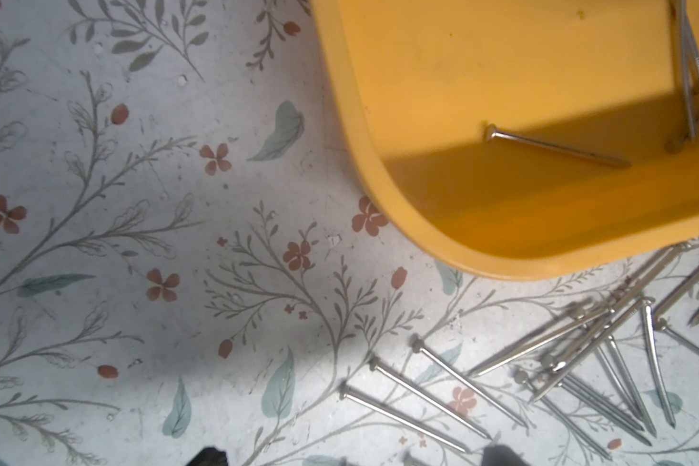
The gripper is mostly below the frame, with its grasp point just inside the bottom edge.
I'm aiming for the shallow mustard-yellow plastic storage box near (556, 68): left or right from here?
Right

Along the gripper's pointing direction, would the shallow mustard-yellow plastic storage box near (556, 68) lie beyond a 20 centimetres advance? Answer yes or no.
No

